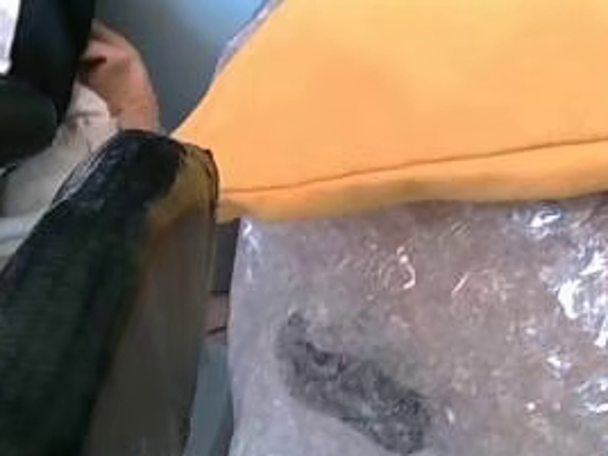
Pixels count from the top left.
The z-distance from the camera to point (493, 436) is 17.7 cm.
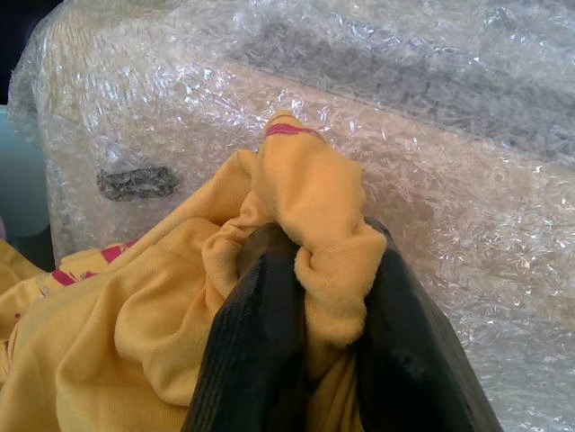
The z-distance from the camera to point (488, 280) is 13.9 cm.
